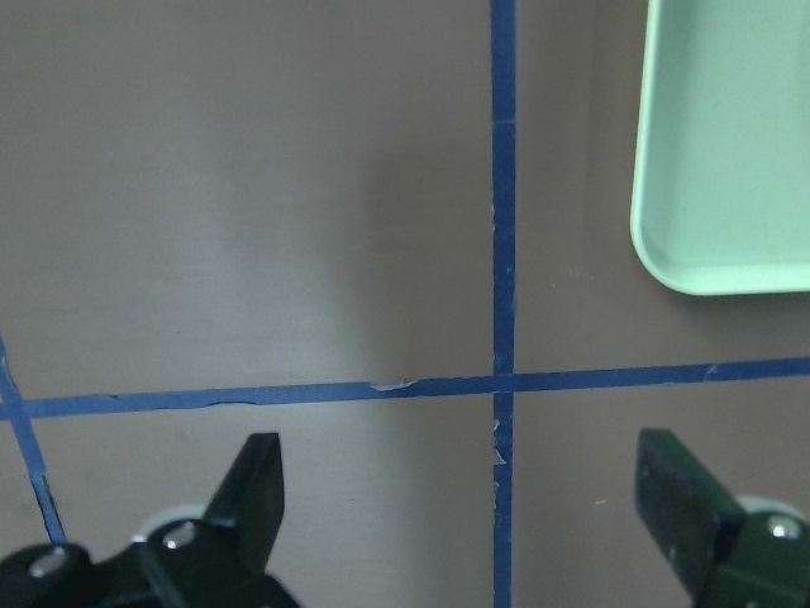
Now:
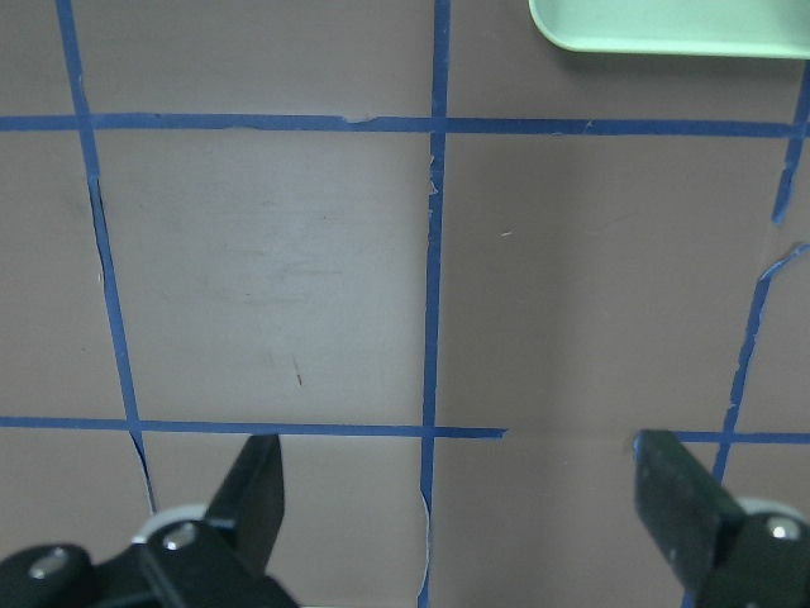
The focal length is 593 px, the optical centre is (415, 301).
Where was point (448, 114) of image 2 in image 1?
[517, 370]
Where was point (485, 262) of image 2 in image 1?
[571, 536]
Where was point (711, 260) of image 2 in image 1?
out of view
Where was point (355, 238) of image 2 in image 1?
[395, 522]
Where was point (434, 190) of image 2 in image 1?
[500, 460]
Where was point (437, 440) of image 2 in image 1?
out of view
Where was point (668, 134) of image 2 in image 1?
out of view
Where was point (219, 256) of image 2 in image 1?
hidden
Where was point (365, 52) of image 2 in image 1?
[397, 303]
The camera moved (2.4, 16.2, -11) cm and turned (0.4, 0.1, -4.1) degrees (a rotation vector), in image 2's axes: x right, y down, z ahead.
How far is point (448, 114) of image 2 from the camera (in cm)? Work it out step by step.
Match in image 1: (517, 370)
Lens distortion: small
With the camera's turn undone = (517, 370) rotated by (-0.4, -0.1, 4.1) degrees = (511, 381)
Shift in y = 381 - 114 = 267 px
Pixels from centre = 381 - 301 = 80 px
Depth = (focal length * move down - pixels from centre * move ahead) / shift = (593 * 16.2 - 80 * (-11)) / 267 = (9606.6 - (-880)) / 267 = 10486.6 / 267 = 39.3 cm
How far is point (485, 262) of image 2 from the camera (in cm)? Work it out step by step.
Match in image 1: (571, 536)
Lens distortion: small
With the camera's turn undone = (571, 536) rotated by (-0.4, -0.1, 4.1) degrees = (553, 551)
Shift in y = 551 - 262 = 289 px
Pixels from centre = 551 - 301 = 250 px
Depth = (focal length * move down - pixels from centre * move ahead) / shift = (593 * 16.2 - 250 * (-11)) / 289 = (9606.6 - (-2750)) / 289 = 12356.6 / 289 = 42.8 cm
